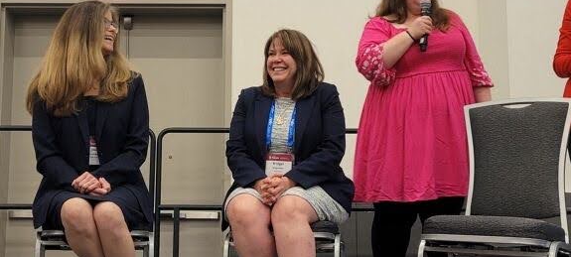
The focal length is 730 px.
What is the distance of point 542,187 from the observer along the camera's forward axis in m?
2.25

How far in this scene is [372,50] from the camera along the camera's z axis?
2641mm

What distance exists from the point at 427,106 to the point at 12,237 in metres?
3.30

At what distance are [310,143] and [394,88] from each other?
436mm

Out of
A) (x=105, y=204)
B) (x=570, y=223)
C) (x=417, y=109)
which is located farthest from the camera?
(x=570, y=223)

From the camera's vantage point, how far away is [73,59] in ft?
7.82

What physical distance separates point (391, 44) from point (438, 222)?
735mm

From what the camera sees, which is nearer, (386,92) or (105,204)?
(105,204)

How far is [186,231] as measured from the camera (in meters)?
4.94

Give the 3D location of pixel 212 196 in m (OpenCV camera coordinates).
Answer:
(-0.50, 0.46, 4.95)

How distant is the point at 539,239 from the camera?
193 cm

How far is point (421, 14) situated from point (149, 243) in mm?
1262

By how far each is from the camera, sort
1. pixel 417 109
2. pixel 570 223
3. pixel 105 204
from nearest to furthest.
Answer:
pixel 105 204, pixel 417 109, pixel 570 223

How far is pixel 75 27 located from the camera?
95.4 inches

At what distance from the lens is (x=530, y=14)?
14.9ft

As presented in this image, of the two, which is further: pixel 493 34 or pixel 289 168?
pixel 493 34

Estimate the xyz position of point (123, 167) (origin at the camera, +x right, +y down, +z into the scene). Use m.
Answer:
(-0.53, 0.13, 2.37)

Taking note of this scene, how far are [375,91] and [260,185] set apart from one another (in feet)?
2.22

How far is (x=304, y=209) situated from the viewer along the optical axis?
2233mm

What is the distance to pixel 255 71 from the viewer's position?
488 cm

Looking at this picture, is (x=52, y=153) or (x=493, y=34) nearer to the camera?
(x=52, y=153)

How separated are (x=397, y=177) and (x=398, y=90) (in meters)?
0.32

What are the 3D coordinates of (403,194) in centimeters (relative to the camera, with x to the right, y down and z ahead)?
(41, 23, 260)
